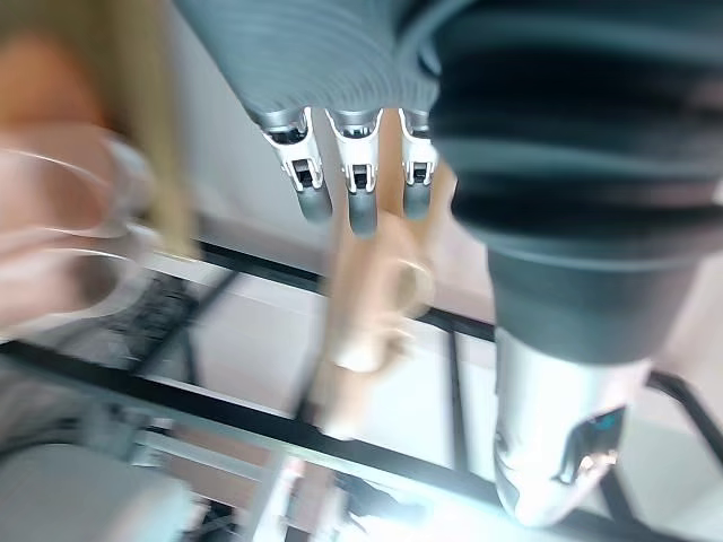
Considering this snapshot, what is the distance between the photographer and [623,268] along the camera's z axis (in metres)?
0.051

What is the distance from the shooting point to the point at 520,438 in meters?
0.078

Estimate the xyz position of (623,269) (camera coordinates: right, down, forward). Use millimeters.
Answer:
(38, -2, 51)

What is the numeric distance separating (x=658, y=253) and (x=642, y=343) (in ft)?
0.070

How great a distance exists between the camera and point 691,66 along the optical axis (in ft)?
0.130

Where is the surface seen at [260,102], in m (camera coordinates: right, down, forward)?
(-0.024, -0.039, 0.074)

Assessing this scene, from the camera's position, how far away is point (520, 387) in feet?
0.277

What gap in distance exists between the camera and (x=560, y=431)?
0.254 feet

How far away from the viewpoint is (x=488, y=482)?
1.111ft

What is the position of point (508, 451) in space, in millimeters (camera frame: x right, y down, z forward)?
(33, 40, 80)

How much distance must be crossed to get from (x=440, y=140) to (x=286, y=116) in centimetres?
5.2

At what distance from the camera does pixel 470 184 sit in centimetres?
6.1

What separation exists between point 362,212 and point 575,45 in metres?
0.148

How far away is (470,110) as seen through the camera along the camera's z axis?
0.050 m

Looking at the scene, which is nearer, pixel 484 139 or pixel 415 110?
pixel 484 139

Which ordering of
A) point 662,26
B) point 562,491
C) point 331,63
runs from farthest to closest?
point 562,491
point 331,63
point 662,26

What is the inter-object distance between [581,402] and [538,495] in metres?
0.025

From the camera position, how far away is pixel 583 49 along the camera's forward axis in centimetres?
4.1

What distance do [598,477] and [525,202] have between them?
0.219 ft

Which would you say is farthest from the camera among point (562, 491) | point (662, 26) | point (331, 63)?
point (562, 491)

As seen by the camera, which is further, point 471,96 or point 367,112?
point 367,112

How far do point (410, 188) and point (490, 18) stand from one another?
126 millimetres
